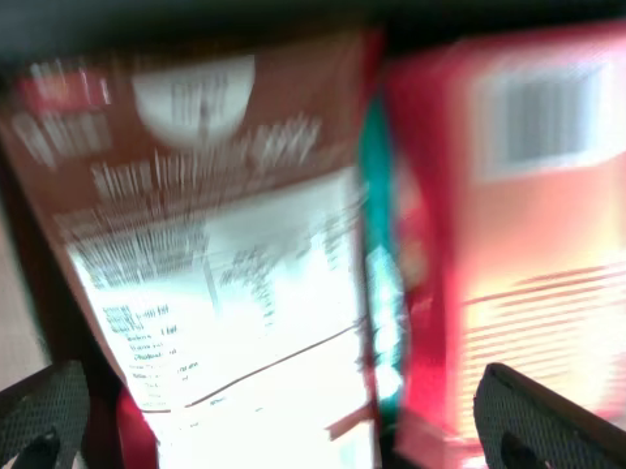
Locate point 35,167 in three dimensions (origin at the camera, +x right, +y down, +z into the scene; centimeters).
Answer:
(-6.6, -1.6, 9.5)

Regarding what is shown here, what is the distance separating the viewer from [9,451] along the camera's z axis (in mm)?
66

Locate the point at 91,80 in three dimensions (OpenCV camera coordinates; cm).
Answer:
(-5.1, -3.6, 9.4)

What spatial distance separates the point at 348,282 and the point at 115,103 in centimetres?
7.6

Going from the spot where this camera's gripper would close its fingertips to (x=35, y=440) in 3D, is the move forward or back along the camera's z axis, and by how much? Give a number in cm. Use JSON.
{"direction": "back", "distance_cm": 2.1}

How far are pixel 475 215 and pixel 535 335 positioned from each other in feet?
0.145

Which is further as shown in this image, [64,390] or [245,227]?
[245,227]

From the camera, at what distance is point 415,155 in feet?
0.397

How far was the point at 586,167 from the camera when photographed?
0.119 m

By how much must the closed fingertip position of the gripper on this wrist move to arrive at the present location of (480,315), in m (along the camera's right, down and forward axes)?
(0.057, -0.010, 0.030)

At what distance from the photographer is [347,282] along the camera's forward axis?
0.122 metres

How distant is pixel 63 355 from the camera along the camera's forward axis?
0.423 feet

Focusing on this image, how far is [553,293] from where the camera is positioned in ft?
0.419

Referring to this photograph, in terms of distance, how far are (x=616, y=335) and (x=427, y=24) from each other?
0.373 ft

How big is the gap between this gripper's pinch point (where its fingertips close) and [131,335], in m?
0.044

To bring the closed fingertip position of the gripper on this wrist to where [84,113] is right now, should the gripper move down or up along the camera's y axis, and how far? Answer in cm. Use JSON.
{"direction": "up", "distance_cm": 6.2}

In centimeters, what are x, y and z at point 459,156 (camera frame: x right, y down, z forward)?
(3.8, -2.0, 11.3)

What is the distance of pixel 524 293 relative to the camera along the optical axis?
126mm

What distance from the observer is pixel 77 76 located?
0.094 m

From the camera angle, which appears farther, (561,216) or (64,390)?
(561,216)

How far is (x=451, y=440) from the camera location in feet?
0.470

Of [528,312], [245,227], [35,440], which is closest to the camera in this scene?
[35,440]

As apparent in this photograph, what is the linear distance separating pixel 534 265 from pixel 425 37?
7.8cm

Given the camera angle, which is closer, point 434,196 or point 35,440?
point 35,440

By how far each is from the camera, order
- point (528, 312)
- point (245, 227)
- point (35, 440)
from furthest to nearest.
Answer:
point (528, 312)
point (245, 227)
point (35, 440)

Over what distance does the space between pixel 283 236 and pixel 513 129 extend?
6.5 centimetres

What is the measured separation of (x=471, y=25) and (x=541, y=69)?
3.7 cm
